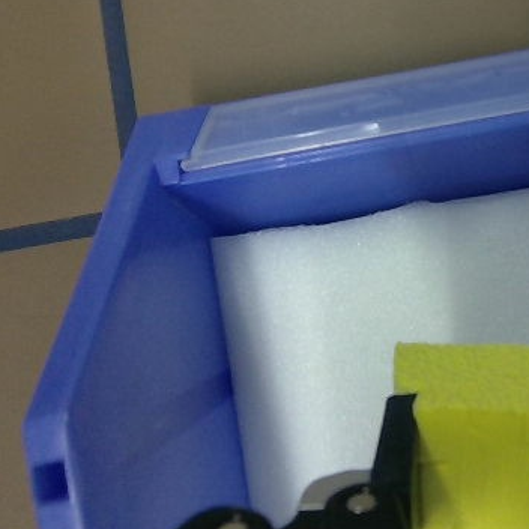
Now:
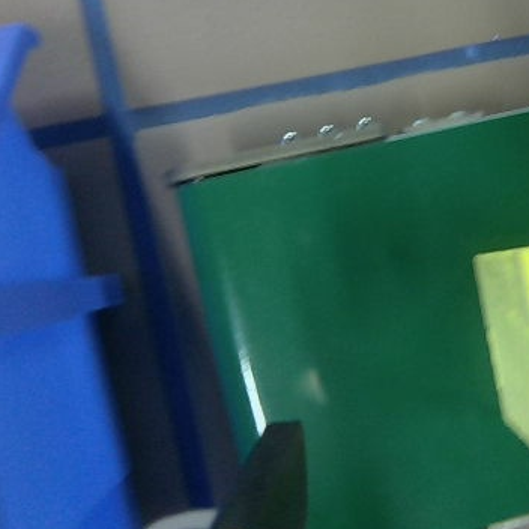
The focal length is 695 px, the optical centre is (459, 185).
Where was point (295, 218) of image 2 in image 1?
out of view
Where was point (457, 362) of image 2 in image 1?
out of view
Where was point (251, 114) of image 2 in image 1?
out of view
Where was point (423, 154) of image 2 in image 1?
out of view
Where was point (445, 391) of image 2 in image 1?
out of view
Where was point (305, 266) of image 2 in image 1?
out of view
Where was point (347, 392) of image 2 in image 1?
out of view
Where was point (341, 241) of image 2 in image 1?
out of view
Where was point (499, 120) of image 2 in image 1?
out of view
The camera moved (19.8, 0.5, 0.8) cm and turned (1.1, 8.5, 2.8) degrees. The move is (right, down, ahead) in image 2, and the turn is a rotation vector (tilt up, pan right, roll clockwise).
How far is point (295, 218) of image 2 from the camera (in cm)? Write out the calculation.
Same point in image 1: out of view, so can't triangulate
Depth ≈ 25.2 cm
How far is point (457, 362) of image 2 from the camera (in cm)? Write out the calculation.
Same point in image 1: out of view, so can't triangulate
Depth ≈ 25.5 cm
